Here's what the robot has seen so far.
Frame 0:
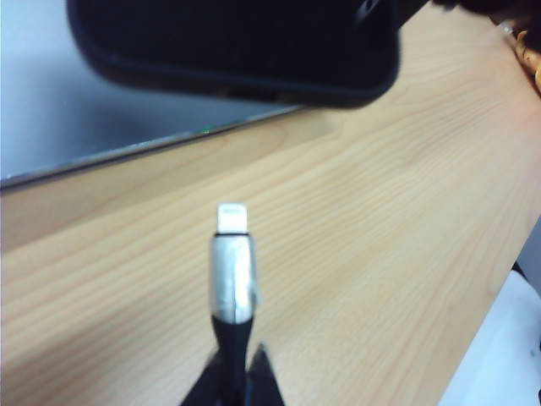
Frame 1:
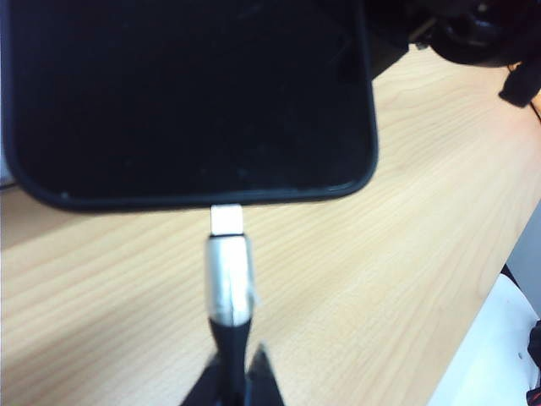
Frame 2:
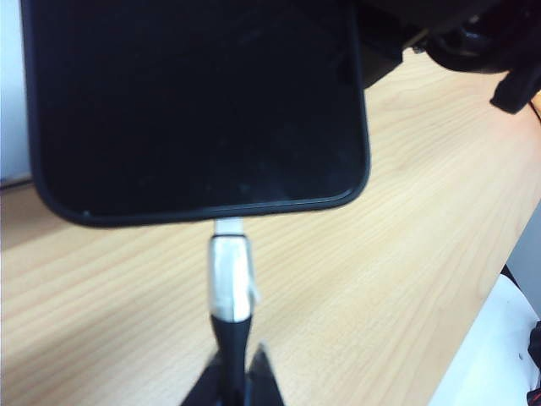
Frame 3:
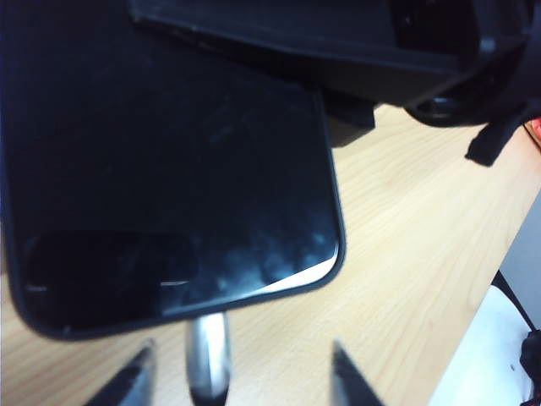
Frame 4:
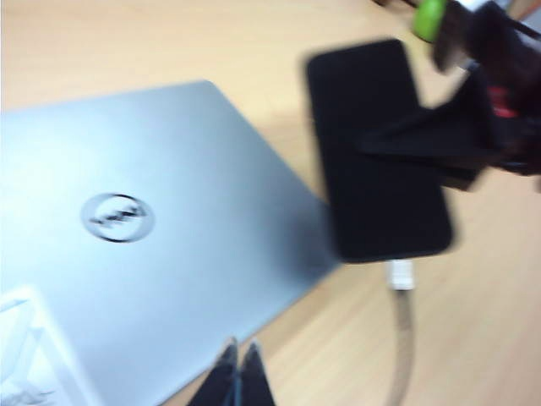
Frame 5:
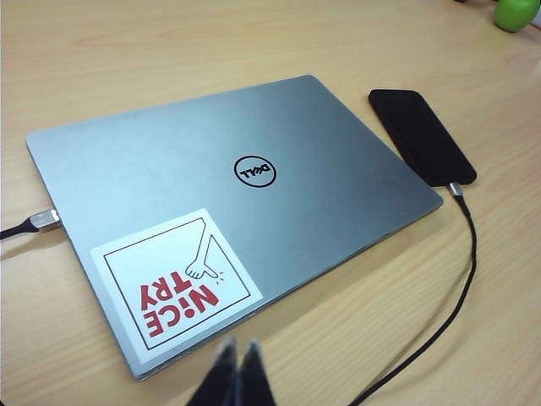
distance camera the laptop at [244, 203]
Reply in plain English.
Along the camera's viewing axis, the laptop at [244, 203] is 33.0 centimetres out.
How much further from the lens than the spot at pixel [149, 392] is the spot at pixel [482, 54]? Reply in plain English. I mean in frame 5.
Along the optical axis, the spot at pixel [482, 54] lies beyond the spot at pixel [149, 392] by 46.4 centimetres.
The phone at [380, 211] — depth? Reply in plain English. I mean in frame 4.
From the lens, the phone at [380, 211] is about 25.4 centimetres away.
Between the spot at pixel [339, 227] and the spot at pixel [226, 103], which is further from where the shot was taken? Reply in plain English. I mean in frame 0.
Between the spot at pixel [226, 103] and the spot at pixel [339, 227], the one lying at greater depth is the spot at pixel [339, 227].
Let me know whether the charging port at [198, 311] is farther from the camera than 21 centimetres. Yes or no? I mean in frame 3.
no
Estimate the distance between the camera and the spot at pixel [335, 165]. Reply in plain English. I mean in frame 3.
Looking through the camera, the spot at pixel [335, 165] is about 30.3 centimetres away.
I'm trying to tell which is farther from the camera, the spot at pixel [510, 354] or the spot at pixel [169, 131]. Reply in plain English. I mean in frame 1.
Given the spot at pixel [510, 354] and the spot at pixel [169, 131], the farther one from the lens is the spot at pixel [510, 354].
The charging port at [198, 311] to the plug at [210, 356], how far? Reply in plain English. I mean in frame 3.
The 3D distance between the charging port at [198, 311] and the plug at [210, 356] comes to 1.1 centimetres.
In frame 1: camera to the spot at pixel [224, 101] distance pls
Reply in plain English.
Judging by eye, the spot at pixel [224, 101] is 8.4 centimetres from the camera.
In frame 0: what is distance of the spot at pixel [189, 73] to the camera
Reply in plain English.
The photo places the spot at pixel [189, 73] at a depth of 8.3 centimetres.
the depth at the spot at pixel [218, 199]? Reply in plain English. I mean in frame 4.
The distance from the camera to the spot at pixel [218, 199] is 30.3 centimetres.
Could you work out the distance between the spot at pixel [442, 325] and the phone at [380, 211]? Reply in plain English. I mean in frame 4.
Straight-line distance, the spot at pixel [442, 325] to the phone at [380, 211]: 15.1 centimetres.
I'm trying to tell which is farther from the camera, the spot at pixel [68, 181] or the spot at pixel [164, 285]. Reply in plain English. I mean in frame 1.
Between the spot at pixel [68, 181] and the spot at pixel [164, 285], the more distant from the lens is the spot at pixel [164, 285].
